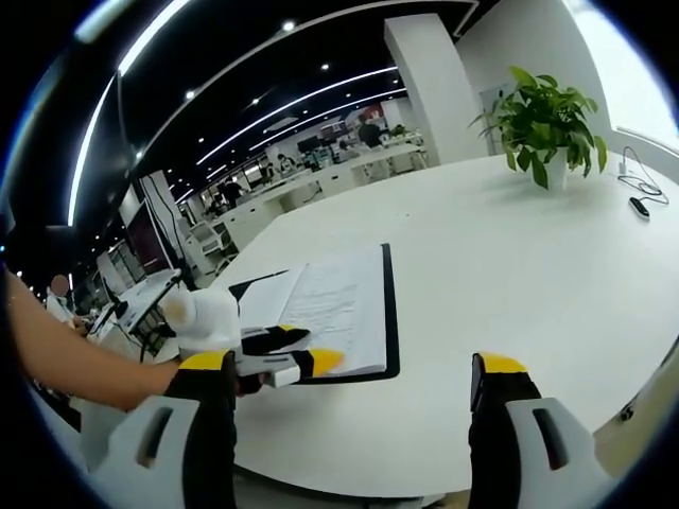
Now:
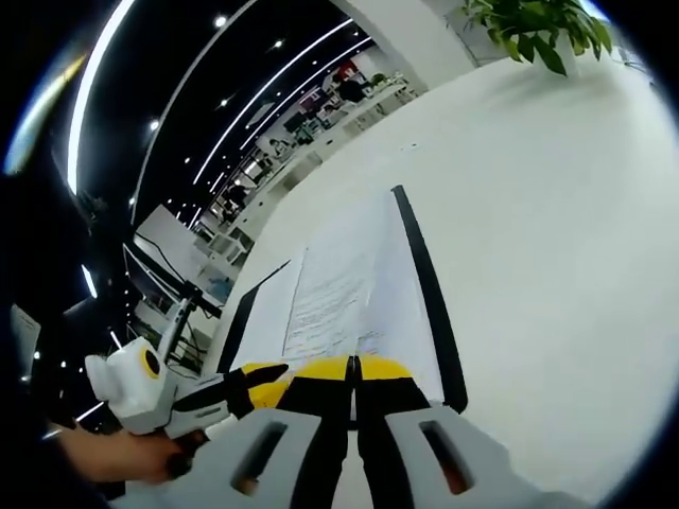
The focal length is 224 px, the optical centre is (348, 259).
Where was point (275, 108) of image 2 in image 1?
[296, 124]
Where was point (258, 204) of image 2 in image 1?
[250, 209]
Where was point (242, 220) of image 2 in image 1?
[230, 218]
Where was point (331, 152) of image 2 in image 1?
[334, 190]
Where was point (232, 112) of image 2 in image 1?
[257, 114]
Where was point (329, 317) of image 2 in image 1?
[318, 315]
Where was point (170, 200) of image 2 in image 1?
[170, 170]
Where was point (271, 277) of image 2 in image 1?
[264, 278]
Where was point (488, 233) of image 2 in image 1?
[434, 288]
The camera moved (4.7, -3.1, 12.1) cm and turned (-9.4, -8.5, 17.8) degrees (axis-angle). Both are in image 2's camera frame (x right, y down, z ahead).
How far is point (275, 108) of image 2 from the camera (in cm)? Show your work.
Same point in image 1: (296, 124)
Lens distortion: too large to triangulate
Estimated depth ≈ 512.0 cm
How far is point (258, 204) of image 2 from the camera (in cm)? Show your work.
Same point in image 1: (250, 209)
Lens distortion: too large to triangulate
Estimated depth ≈ 262.7 cm
